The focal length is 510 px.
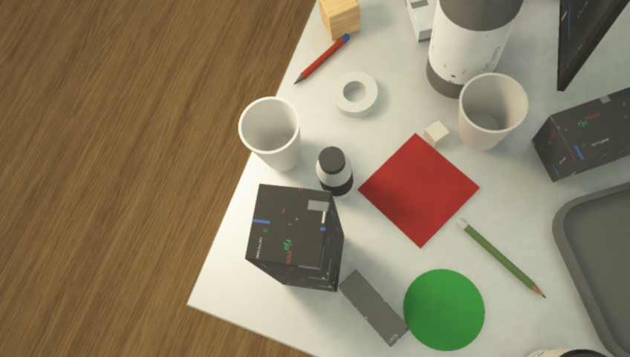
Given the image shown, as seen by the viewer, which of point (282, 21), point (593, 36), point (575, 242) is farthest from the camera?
point (282, 21)

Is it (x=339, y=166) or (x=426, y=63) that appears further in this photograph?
(x=426, y=63)

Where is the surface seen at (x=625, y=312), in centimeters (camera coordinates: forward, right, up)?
(57.5, 35.1, -15.2)

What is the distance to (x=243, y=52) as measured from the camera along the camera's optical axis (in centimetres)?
186.2

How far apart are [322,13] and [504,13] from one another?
0.284m

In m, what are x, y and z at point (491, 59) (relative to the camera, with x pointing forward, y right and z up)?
(0.599, 0.208, 0.140)

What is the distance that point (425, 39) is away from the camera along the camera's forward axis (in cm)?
71.3

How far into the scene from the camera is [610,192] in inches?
23.89

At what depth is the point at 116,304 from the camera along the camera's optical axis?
5.315 feet

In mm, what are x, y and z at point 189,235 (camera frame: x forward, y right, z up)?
(1664, -409, -186)

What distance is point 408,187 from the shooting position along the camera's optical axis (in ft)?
2.134

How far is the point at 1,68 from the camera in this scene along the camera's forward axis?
196.7cm

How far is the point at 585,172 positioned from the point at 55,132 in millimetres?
1771

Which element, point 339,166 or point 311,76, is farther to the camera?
point 311,76

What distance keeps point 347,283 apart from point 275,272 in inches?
3.33

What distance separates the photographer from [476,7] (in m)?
0.503

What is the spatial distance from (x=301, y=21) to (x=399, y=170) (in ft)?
4.430

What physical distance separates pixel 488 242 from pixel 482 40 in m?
0.236

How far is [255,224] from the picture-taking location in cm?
45.7

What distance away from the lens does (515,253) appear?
0.613 metres

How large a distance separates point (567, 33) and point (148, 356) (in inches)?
57.00

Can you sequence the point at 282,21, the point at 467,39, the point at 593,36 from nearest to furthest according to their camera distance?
the point at 593,36, the point at 467,39, the point at 282,21
